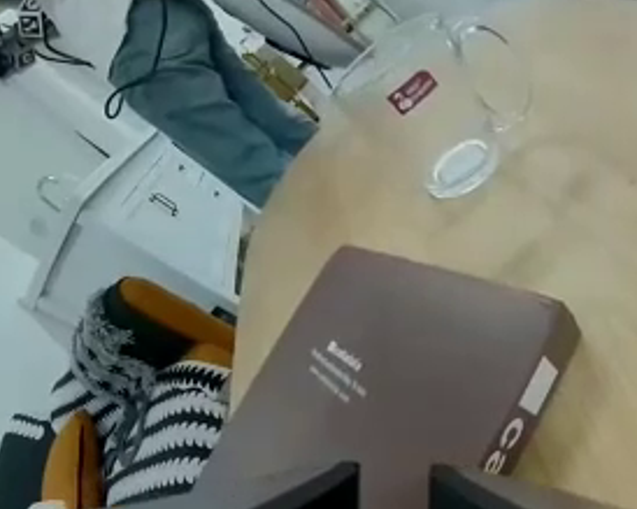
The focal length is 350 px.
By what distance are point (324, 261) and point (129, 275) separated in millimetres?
1026

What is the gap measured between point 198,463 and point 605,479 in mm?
569

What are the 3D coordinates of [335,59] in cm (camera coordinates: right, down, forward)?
(2.3, -39.9, 69.4)

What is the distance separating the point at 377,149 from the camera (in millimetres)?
351

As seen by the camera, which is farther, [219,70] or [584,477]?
[219,70]

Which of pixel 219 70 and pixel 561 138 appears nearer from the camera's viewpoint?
pixel 561 138

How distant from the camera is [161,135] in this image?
1.774 m

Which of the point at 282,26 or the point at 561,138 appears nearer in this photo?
the point at 561,138

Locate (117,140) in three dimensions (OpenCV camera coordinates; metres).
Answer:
(-1.472, -0.832, 2.496)

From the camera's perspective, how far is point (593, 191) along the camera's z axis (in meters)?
0.141

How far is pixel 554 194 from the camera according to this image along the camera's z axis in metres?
0.160

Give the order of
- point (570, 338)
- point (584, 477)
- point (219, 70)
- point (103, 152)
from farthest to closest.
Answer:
point (103, 152) → point (219, 70) → point (570, 338) → point (584, 477)

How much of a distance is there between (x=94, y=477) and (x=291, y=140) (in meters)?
0.912

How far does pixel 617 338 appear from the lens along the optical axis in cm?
10.2

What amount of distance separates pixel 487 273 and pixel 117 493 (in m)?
0.759

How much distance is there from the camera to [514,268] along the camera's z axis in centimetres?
15.7

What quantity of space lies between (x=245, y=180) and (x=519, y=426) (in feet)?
2.585

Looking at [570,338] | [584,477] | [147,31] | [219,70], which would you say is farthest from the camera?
[219,70]

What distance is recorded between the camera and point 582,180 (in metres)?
0.149

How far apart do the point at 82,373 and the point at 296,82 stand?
351.2 centimetres

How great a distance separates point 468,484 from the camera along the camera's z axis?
75 millimetres

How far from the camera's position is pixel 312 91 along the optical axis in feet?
11.087

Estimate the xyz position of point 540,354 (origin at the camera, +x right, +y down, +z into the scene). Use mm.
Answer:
(74, 33, 101)
